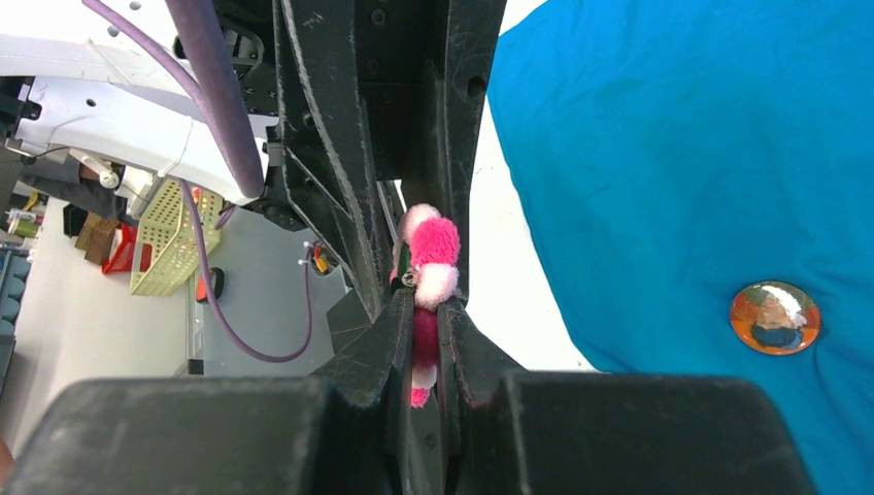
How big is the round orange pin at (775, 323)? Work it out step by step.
Real size ≈ 4.4 cm
Edge pixels: (775, 282), (775, 355)
Size in pixels = 355 − 282 = 73 px
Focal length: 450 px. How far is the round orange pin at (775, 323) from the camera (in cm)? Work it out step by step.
Depth = focal length × real size ÷ size in pixels = 450 × 4.4 ÷ 73 = 27.1 cm
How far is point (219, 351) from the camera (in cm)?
79.2
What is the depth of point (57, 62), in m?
0.29
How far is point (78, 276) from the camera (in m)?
2.26
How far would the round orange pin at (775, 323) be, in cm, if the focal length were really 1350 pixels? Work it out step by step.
Depth = focal length × real size ÷ size in pixels = 1350 × 4.4 ÷ 73 = 81.4 cm
